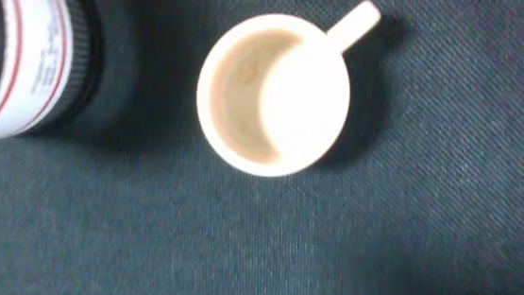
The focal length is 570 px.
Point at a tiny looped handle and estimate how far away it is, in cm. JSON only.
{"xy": [363, 18], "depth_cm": 20.4}
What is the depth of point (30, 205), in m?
0.271
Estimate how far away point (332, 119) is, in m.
0.212
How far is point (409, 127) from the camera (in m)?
0.245
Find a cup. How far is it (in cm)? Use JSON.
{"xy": [273, 87], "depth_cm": 24.4}
